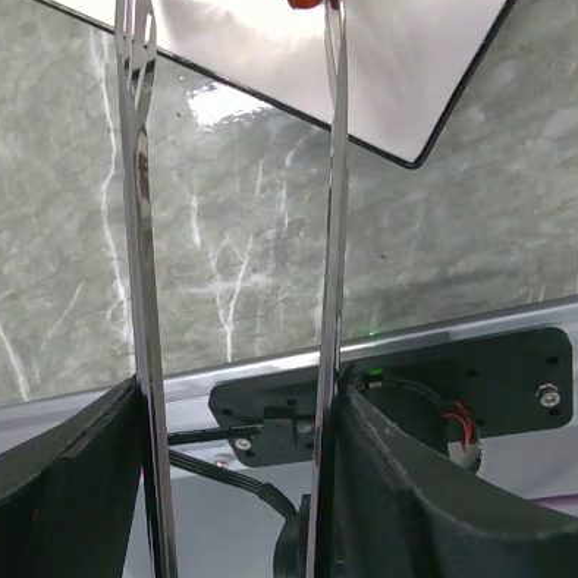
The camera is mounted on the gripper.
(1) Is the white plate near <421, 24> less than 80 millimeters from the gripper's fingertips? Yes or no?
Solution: No
